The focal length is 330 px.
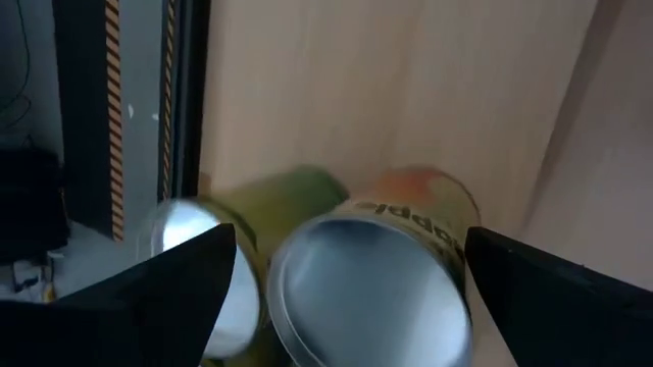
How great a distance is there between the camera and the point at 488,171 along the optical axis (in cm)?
16.7

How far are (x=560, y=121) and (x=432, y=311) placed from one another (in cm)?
15.7

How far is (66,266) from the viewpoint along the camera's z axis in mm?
2059

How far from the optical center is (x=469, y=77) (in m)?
0.162

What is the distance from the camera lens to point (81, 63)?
158.9 centimetres

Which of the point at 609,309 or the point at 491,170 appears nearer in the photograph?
the point at 609,309

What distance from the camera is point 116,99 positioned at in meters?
1.545

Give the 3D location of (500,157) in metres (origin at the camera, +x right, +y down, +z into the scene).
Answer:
(0.086, -0.015, 0.164)

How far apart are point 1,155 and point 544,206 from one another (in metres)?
2.352

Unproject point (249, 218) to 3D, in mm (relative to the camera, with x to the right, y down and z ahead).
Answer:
(-30, 12, 126)

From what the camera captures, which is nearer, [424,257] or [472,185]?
[424,257]

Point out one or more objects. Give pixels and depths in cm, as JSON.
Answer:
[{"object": "orange can", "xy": [368, 296], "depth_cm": 10.2}, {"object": "green can", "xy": [239, 304], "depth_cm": 11.9}]

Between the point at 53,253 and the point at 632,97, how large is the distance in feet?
8.944

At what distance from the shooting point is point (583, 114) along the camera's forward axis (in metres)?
0.183

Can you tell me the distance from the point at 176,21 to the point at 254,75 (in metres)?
0.101

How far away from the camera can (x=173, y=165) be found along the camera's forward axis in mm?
297

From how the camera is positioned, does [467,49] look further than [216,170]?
No

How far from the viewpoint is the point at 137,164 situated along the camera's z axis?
5.193 ft
